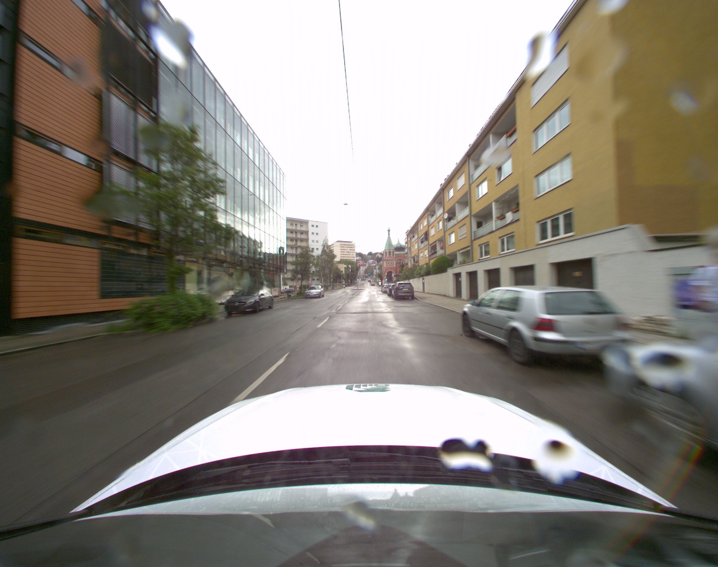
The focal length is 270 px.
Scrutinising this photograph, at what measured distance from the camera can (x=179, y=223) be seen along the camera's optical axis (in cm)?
1164

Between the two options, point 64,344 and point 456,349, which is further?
point 64,344

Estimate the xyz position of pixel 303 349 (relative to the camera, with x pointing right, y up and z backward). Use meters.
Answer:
(-1.49, -1.63, -6.59)

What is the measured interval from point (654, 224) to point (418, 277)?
27720 millimetres

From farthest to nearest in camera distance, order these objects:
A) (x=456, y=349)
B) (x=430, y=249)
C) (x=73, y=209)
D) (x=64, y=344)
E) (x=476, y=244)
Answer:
(x=430, y=249) > (x=476, y=244) > (x=73, y=209) > (x=64, y=344) > (x=456, y=349)

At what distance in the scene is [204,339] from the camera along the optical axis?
27.0ft

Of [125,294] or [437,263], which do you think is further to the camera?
[437,263]

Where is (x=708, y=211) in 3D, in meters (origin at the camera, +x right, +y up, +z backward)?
(14.23, 2.86, -11.10)

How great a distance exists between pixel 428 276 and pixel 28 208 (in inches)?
1197

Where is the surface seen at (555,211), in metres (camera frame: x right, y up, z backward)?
(10.55, 3.84, -14.80)

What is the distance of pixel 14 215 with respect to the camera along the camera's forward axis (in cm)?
877

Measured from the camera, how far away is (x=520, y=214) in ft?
59.6

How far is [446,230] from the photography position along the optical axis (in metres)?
35.9

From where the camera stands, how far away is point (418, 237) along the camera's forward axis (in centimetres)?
5445

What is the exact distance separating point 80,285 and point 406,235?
63.1 m

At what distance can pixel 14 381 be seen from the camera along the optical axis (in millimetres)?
4913

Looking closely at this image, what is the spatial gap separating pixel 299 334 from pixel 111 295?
10021 mm

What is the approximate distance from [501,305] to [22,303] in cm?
1474

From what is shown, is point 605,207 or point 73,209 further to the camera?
point 605,207

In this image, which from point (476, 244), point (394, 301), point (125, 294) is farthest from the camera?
point (476, 244)

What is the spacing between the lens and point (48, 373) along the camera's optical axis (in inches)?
208

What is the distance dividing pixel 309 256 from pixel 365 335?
1028 inches

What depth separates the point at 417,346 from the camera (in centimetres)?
681
